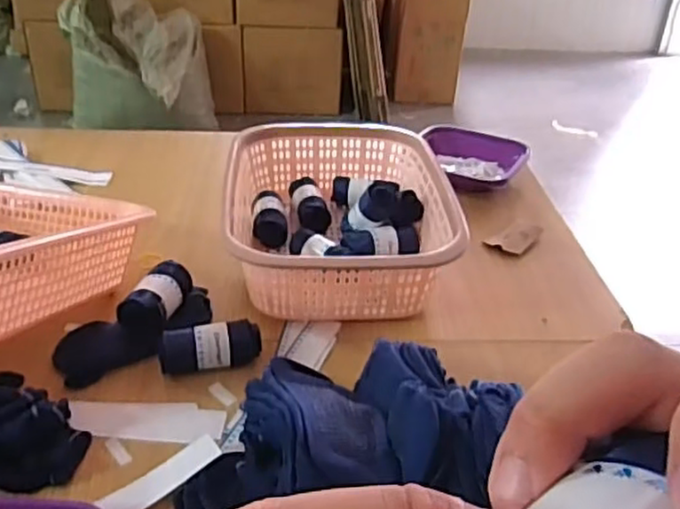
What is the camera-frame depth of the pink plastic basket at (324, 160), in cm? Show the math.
Opposite edges: (223, 226), (469, 228)
Real size across the view ≈ 32.6 cm
Apparent size = √((469 - 223)² + (228 - 226)²) = 246 px
Focal length ≈ 700 px
Depth = focal length × real size / apparent size = 700 × 32.6 / 246 = 92.8 cm
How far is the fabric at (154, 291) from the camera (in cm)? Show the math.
Opposite edges: (185, 267), (129, 329)
Real size across the view ≈ 9.5 cm
Apparent size = √((185 - 129)² + (329 - 267)²) = 84 px
Depth = focal length × real size / apparent size = 700 × 9.5 / 84 = 79.2 cm
